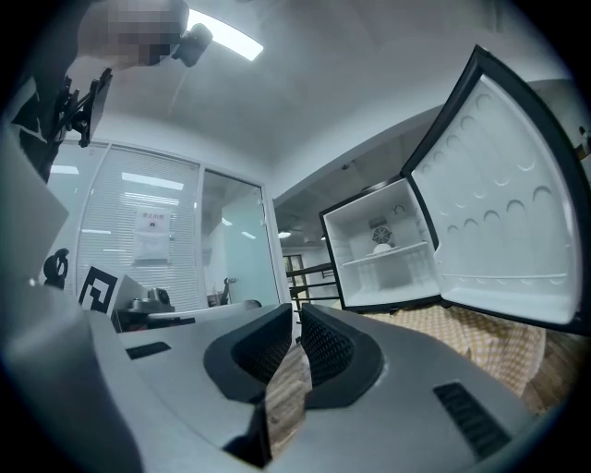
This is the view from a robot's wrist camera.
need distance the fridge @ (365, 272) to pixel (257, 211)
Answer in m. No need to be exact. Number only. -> 1.67
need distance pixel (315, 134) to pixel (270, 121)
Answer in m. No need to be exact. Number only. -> 0.99
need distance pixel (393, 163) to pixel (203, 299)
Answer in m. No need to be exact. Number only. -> 4.05
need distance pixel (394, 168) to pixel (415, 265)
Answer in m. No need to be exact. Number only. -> 3.25
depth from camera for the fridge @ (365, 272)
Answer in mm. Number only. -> 683
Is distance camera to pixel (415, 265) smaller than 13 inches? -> No
